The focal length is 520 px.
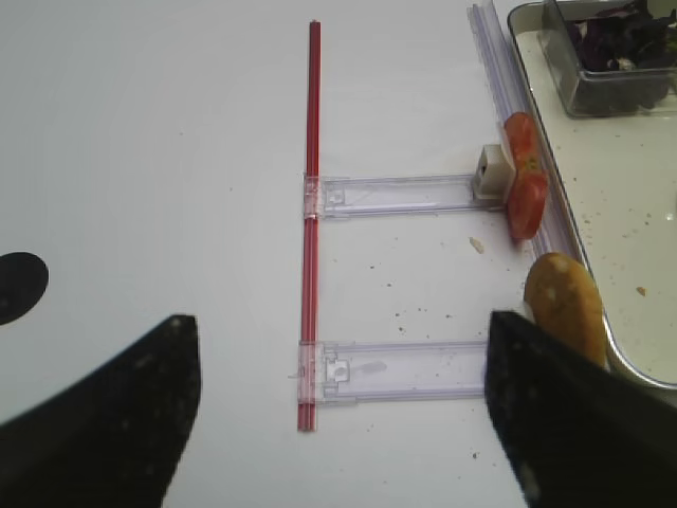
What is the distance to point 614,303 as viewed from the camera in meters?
0.346

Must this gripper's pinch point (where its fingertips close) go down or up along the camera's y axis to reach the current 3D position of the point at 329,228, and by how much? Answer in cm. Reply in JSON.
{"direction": "up", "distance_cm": 2.9}

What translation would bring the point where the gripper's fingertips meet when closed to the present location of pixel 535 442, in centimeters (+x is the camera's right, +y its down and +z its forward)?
(3.5, 1.1, -2.6)

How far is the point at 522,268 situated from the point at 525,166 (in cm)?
7.1

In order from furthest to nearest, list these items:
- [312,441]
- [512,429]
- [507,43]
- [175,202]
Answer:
[507,43] > [175,202] > [312,441] > [512,429]

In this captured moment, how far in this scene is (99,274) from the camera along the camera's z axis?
0.381 m

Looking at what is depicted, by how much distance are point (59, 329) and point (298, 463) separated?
0.621 ft

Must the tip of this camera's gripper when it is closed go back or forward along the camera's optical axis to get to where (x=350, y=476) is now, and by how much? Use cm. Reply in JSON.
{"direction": "forward", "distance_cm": 17.7}

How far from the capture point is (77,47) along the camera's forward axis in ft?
1.733

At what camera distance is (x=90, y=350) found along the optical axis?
0.349m

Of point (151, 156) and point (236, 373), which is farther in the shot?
point (151, 156)

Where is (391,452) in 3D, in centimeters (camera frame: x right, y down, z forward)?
(3.0, 13.0, 30.4)

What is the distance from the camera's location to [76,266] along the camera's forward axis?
38.6 cm

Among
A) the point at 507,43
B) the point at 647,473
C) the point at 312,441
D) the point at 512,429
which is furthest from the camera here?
the point at 507,43

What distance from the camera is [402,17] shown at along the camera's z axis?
20.76 inches

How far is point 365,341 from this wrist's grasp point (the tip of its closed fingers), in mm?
226

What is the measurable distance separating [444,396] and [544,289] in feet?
0.300

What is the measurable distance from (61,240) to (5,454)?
14.82 inches

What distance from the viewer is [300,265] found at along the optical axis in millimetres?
376

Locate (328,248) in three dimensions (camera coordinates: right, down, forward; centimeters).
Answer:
(-0.8, 1.3, 38.2)

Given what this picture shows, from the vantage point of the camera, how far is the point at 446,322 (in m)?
0.346

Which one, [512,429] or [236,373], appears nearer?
[512,429]

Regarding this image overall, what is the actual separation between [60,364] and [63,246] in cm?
9.5

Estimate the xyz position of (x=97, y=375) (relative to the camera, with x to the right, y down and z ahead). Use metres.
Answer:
(-0.041, 0.025, 0.089)

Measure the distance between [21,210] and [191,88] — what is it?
178 mm

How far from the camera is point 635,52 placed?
44.7cm
